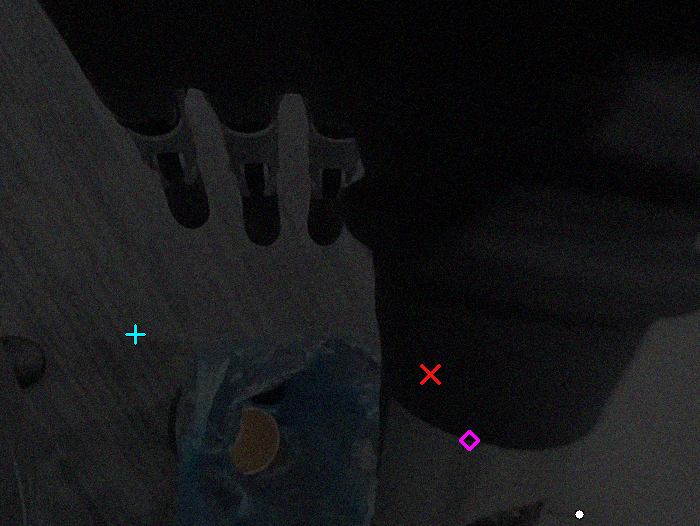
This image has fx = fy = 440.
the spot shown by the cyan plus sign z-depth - 57.1 cm
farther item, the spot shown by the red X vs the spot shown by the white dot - The spot shown by the white dot
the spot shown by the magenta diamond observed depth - 6.4 cm
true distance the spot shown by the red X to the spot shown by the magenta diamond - 1.2 cm
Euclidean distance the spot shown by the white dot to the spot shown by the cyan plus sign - 56.9 cm
